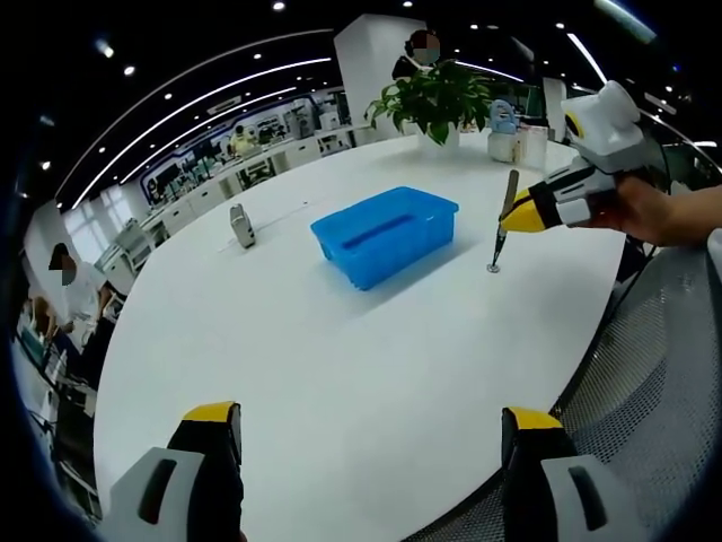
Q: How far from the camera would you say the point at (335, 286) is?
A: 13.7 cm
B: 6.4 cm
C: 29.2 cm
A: C
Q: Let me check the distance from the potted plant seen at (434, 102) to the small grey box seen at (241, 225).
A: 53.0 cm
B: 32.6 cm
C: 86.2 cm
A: A
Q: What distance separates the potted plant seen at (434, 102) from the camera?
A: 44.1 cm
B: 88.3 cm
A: A
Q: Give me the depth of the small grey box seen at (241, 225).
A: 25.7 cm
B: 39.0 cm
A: B
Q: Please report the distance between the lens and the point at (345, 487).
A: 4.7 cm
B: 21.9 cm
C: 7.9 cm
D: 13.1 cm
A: D
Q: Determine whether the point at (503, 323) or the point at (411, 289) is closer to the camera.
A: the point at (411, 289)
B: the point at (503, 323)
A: B
